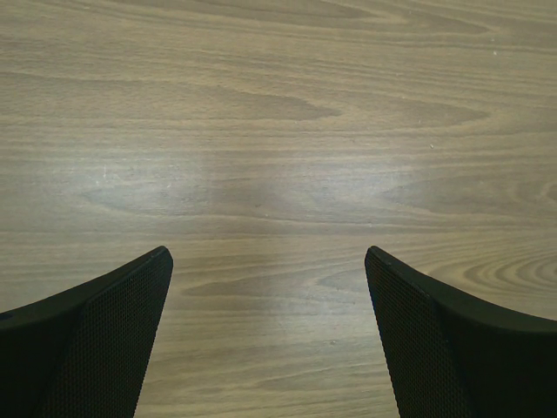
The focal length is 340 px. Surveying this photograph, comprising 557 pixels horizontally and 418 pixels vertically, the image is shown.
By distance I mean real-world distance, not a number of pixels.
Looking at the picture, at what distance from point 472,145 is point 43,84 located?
0.325m

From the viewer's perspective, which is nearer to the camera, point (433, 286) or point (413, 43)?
point (433, 286)

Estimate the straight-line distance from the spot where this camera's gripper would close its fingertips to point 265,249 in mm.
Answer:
102

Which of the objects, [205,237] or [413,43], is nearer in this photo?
[205,237]

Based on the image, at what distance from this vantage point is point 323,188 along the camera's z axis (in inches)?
10.19

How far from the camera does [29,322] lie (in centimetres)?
7.1

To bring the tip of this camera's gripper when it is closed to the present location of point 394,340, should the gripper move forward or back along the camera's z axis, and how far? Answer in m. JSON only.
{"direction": "back", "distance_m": 0.036}

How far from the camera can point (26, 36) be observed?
223mm

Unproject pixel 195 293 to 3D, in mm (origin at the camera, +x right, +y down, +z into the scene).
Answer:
(-60, 57, 241)

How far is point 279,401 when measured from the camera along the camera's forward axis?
25.1 centimetres

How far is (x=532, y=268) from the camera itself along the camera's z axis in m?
0.293

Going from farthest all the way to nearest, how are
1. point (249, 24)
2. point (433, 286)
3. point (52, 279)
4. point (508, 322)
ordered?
point (249, 24) > point (52, 279) > point (433, 286) > point (508, 322)

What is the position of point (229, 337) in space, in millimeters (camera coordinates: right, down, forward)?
(-37, 90, 245)

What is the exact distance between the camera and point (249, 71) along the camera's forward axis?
250 mm

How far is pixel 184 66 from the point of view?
0.241 m

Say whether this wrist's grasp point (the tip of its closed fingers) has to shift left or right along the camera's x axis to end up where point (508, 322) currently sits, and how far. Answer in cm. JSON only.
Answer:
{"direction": "right", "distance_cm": 5.2}

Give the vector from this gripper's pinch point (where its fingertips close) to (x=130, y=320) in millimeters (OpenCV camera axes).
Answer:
(-43, 16, -38)

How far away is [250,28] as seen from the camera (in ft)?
0.821

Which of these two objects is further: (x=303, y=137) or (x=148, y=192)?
(x=303, y=137)

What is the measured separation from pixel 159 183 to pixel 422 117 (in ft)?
0.691

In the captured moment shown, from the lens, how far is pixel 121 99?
23.3cm

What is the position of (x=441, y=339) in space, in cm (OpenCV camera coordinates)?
(3.8, 3.0, 8.0)

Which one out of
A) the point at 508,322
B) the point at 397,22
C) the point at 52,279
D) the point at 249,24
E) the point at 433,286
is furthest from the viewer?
the point at 397,22

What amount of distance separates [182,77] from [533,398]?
0.251 meters

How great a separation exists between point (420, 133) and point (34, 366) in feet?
0.918

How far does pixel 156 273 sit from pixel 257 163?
13.6 centimetres

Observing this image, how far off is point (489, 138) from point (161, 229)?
0.275 metres
